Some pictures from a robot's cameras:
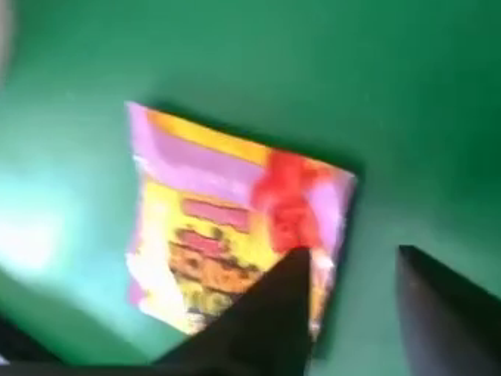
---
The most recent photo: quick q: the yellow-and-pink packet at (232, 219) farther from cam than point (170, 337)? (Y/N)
N
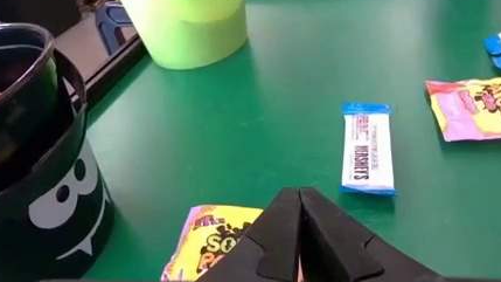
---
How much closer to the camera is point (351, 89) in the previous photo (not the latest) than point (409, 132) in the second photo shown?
0.137 m
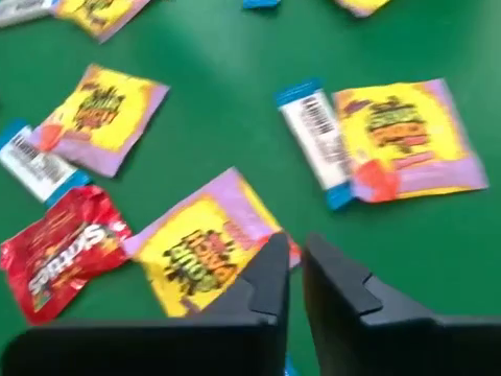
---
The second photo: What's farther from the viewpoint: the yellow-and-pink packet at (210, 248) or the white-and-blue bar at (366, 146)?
the white-and-blue bar
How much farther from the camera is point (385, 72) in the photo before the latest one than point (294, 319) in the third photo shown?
0.138 m
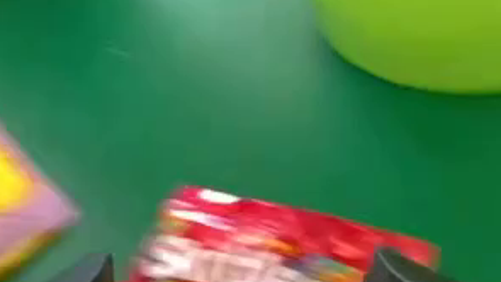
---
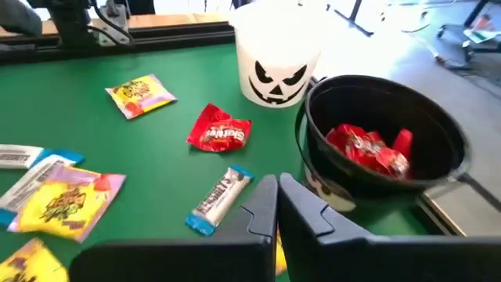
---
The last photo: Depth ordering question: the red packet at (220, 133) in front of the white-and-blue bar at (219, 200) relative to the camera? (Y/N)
N
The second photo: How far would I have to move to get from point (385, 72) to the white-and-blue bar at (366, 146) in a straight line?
about 0.108 m
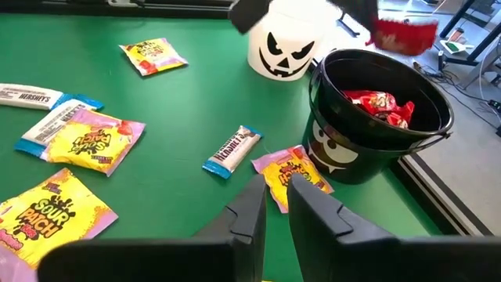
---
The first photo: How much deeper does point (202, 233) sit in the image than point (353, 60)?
about 0.048 m
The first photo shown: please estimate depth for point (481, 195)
about 0.107 m
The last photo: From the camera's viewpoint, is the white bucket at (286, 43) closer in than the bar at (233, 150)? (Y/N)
N
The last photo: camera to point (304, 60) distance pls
about 0.421 m
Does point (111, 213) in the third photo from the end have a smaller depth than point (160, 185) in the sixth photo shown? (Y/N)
Y
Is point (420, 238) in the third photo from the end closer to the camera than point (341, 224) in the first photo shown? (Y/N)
N
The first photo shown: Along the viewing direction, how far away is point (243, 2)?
about 0.130 m
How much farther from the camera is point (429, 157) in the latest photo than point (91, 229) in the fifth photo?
1.508 m
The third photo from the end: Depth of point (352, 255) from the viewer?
about 0.151 m
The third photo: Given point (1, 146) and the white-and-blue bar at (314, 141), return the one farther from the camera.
point (1, 146)
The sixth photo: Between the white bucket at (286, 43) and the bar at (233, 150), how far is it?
about 0.191 m
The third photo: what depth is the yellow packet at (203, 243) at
about 0.200 m
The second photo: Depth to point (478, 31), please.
about 0.339 m
